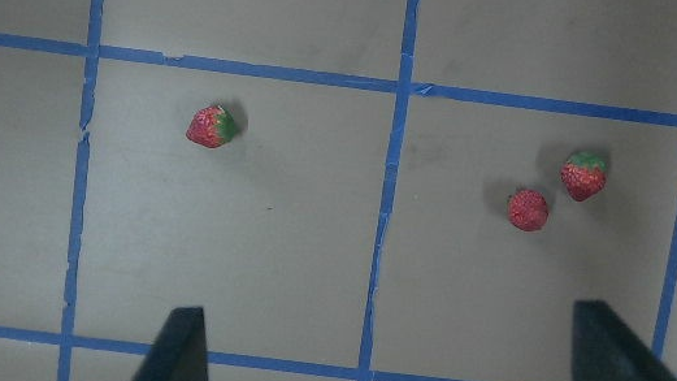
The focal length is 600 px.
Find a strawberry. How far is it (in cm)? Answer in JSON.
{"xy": [585, 169], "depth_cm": 45.2}
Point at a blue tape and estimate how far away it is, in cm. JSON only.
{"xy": [267, 72], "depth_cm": 46.9}
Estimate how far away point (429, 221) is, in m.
0.481
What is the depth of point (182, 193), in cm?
47.7
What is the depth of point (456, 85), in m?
0.471
